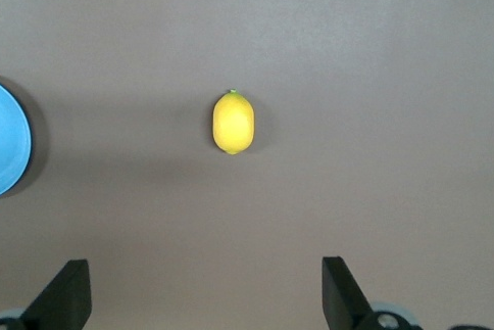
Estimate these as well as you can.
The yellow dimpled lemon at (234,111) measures 5.7 centimeters across.
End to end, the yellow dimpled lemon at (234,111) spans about 9.1 centimeters.
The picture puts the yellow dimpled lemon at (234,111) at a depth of 54.9 centimeters.
